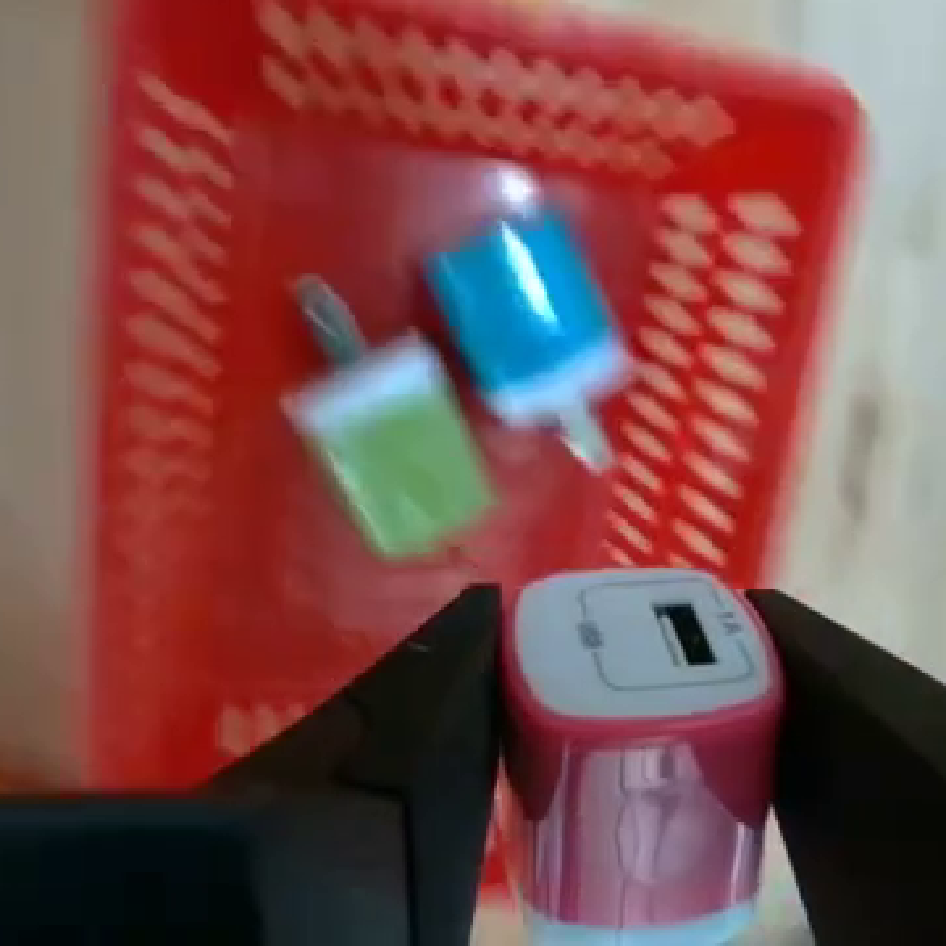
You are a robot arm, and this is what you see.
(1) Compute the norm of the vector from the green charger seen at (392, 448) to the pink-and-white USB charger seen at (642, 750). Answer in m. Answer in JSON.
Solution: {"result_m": 0.090}
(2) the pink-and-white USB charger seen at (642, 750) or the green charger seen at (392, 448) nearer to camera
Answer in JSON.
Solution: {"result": "pink-and-white USB charger"}
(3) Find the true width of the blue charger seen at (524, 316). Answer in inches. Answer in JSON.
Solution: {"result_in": 1.1}
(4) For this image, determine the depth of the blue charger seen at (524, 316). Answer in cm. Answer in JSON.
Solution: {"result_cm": 15.8}
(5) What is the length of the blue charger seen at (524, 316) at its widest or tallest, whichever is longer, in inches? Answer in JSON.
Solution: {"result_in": 2.1}
